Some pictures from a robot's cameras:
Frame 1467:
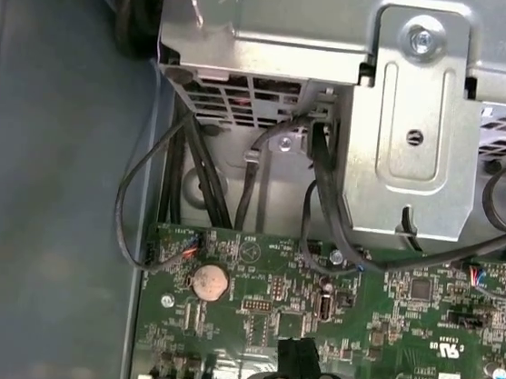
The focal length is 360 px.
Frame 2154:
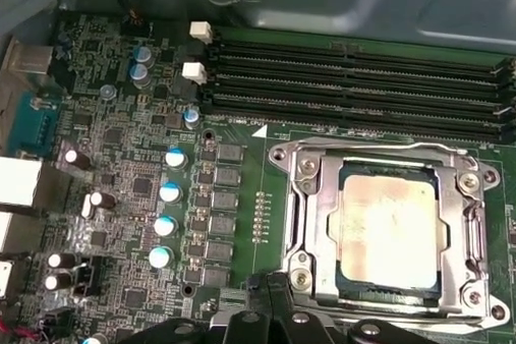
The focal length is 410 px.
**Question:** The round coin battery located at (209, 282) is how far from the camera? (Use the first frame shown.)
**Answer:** 0.202 m

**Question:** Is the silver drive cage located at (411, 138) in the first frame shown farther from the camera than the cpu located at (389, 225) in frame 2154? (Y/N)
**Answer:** N

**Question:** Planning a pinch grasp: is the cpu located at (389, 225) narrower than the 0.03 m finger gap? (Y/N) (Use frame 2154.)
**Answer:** N

